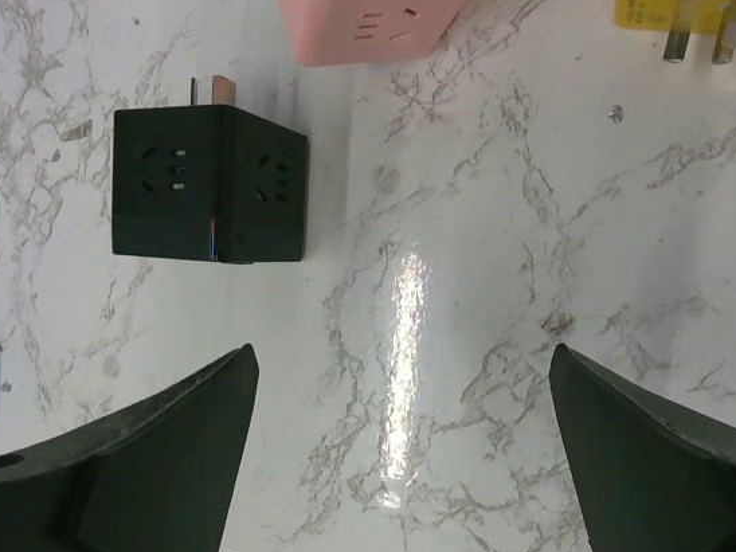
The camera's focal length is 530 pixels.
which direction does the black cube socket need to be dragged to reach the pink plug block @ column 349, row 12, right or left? right
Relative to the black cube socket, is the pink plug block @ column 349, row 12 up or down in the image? up
